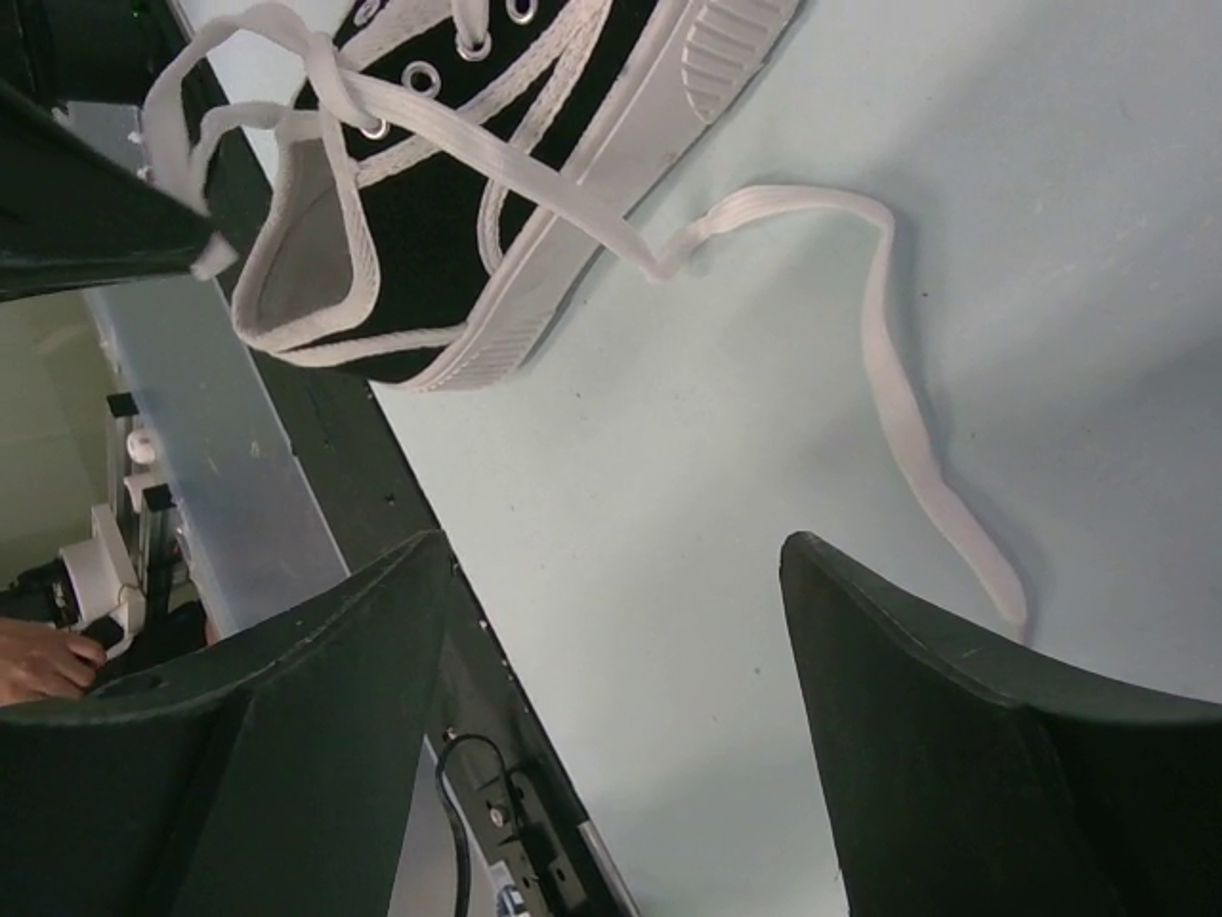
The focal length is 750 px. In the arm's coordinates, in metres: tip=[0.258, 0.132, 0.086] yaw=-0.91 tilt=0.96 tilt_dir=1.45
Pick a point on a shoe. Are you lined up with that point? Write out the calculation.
Shoe: at (468, 144)
Where the gripper would land if it went straight down: (819, 470)
Gap right in the picture ≈ -0.057 m
Gap up in the picture ≈ 0.082 m
Picture right, in the arm's axes = (cos(yaw), sin(yaw)) = (cos(-0.91), sin(-0.91)) = (0.614, -0.790)
Picture up, in the arm's axes = (-sin(yaw), cos(yaw)) = (0.790, 0.614)
Move = gap right × picture right + gap up × picture up = -0.057 × (0.614, -0.790) + 0.082 × (0.790, 0.614) = (0.030, 0.095) m
Target = tip + move = (0.258, 0.132) + (0.030, 0.095) = (0.288, 0.227) m
Length of the move = √(0.030² + 0.095²) = 0.100 m
Lined up (within 0.02 m)? 0.100 ≥ 0.02, so no
